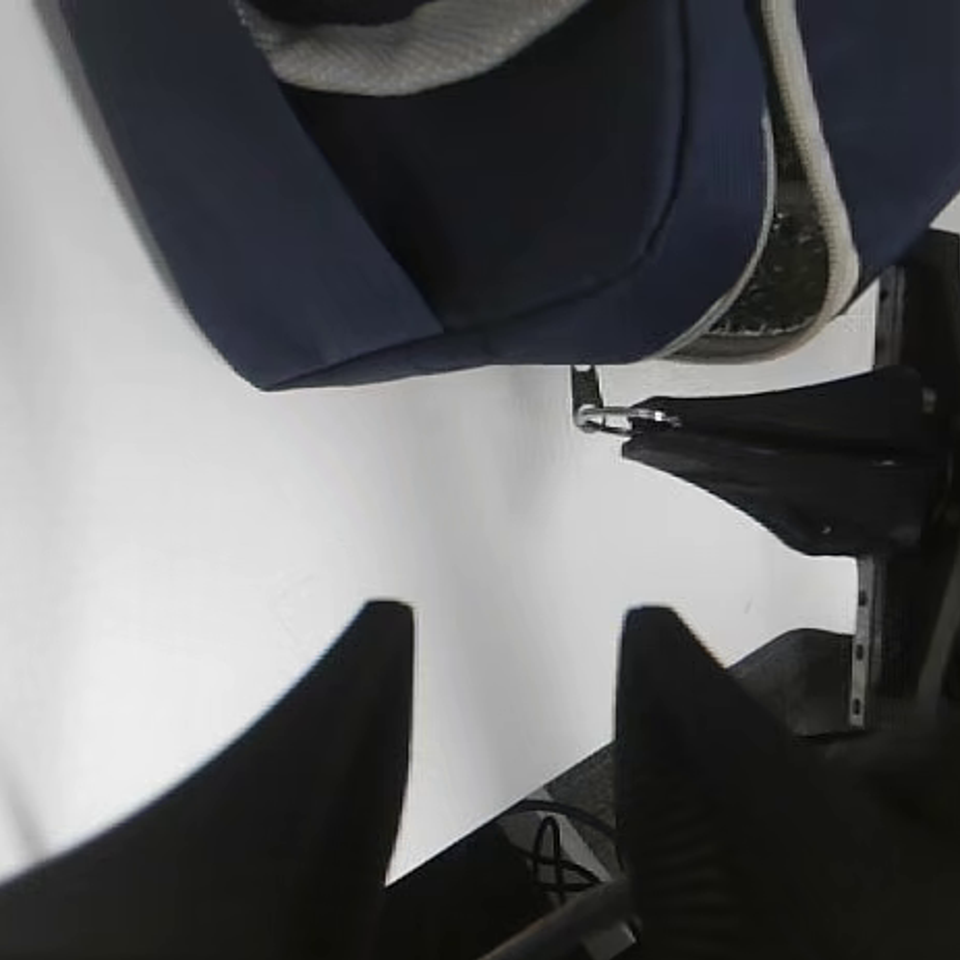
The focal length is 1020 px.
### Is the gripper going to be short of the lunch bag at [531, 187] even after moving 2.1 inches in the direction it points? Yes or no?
Yes.

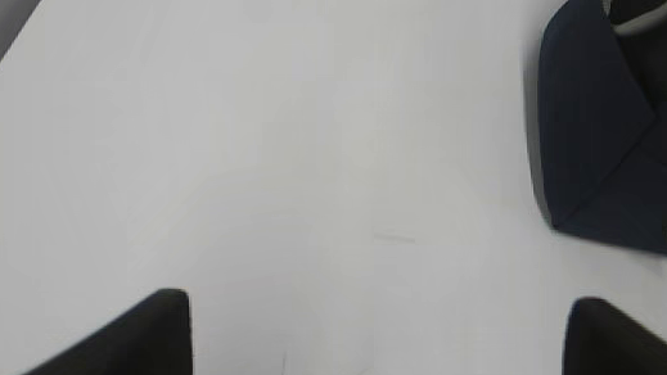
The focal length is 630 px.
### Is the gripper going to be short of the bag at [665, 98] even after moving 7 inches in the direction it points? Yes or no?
Yes.

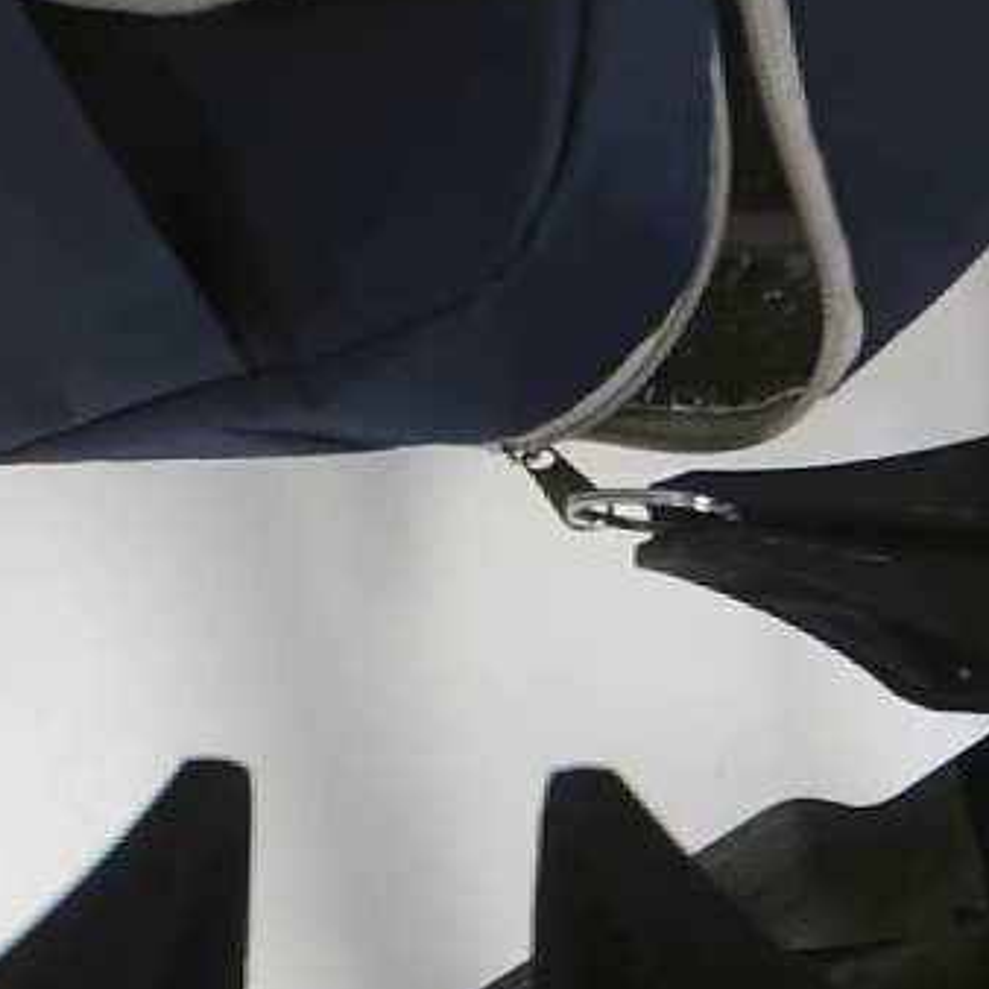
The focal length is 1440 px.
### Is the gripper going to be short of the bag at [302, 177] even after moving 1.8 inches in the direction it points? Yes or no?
Yes.

